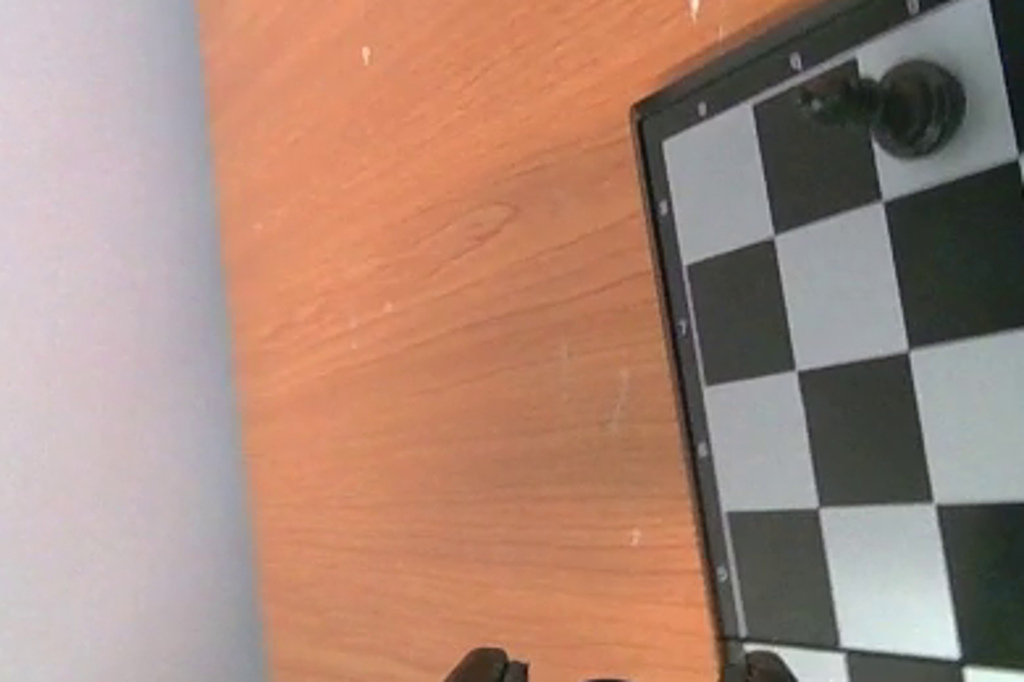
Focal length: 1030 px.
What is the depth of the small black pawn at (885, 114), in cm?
20.9
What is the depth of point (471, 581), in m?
0.399
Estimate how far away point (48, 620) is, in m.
0.586
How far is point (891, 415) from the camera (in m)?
0.216
